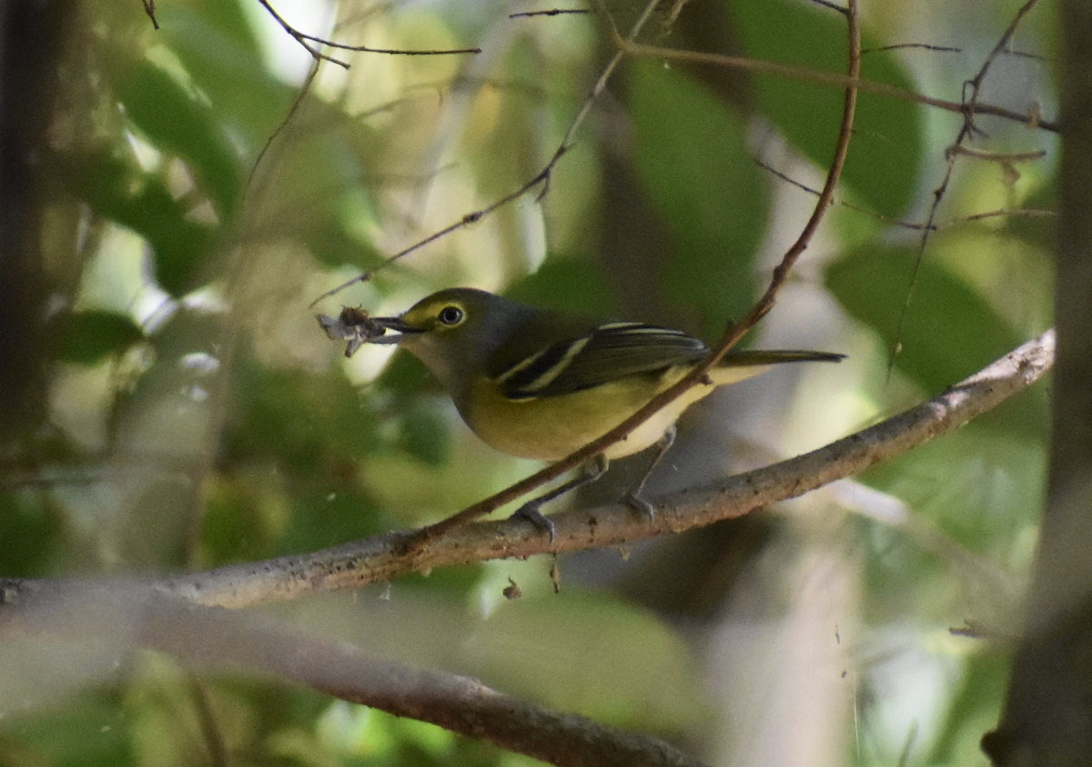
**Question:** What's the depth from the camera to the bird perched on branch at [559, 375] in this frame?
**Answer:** Approximately 375 mm

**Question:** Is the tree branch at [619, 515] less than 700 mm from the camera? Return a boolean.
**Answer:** True

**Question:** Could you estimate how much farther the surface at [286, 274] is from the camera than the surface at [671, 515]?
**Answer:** Approximately 60 mm

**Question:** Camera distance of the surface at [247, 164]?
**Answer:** Approximately 372 mm

